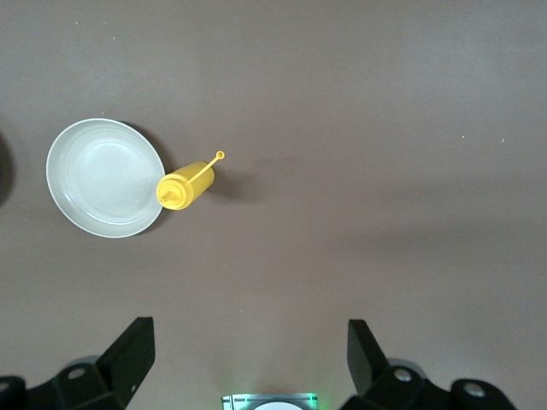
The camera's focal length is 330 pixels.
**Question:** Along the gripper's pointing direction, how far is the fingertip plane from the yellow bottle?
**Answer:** 25.5 cm forward.

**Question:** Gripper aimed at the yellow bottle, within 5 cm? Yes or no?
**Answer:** No.

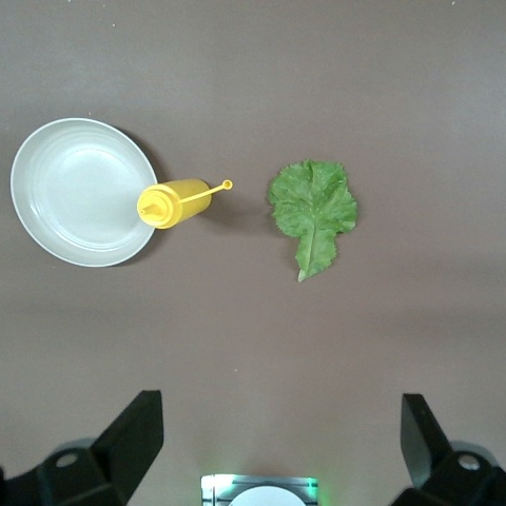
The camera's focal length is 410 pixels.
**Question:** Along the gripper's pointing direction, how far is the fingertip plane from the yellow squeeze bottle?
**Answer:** 27.0 cm forward.

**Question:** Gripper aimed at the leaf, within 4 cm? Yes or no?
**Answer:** No.

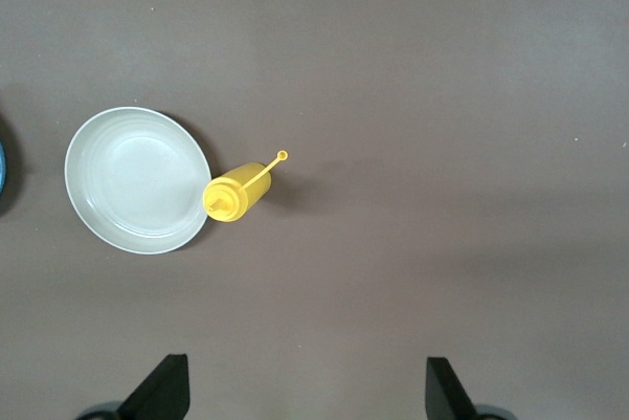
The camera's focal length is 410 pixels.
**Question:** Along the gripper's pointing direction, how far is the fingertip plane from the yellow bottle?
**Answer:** 25.4 cm forward.

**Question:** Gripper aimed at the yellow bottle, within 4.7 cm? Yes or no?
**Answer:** No.

